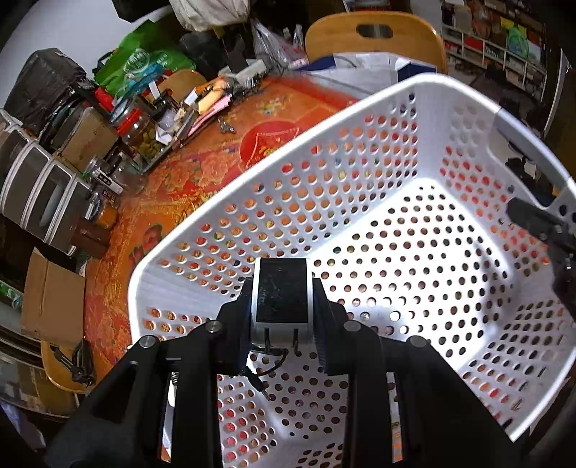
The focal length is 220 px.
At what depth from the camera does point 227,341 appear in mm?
71

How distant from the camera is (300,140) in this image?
13.4cm

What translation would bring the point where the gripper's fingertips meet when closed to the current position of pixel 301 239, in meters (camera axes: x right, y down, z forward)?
(0.018, -0.023, 0.077)

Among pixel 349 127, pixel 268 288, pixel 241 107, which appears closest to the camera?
pixel 268 288

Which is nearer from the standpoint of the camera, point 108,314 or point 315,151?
point 315,151

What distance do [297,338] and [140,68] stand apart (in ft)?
3.661

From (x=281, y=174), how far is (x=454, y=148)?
6.20 inches

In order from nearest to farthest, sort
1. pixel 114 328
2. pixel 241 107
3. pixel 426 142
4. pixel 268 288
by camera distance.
1. pixel 268 288
2. pixel 426 142
3. pixel 114 328
4. pixel 241 107

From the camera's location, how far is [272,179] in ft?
0.478

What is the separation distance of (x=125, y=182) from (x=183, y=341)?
1.778 ft

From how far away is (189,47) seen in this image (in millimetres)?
722

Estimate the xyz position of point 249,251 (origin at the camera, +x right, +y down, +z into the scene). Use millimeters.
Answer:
(-28, 20, 186)

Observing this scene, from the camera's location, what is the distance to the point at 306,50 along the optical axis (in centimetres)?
49.9

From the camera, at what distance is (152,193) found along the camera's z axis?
0.447m

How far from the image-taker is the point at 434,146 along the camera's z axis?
16.3 cm

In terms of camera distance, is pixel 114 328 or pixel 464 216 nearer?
pixel 464 216

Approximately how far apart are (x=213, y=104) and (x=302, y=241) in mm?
458

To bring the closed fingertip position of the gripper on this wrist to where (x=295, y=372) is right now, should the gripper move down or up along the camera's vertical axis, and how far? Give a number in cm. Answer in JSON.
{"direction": "down", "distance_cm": 10.0}

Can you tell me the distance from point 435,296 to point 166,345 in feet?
0.654

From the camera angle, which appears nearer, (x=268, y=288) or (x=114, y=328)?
(x=268, y=288)

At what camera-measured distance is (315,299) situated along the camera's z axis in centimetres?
9.7

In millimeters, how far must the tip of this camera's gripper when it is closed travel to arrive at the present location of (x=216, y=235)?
67

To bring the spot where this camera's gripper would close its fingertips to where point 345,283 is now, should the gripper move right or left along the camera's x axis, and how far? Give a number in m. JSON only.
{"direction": "right", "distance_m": 0.059}

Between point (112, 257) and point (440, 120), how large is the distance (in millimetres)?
637

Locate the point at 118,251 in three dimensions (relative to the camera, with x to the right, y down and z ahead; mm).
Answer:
(-384, 56, 416)

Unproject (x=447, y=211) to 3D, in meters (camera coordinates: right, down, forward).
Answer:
(0.168, -0.016, 0.179)

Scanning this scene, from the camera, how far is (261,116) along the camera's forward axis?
0.401 metres
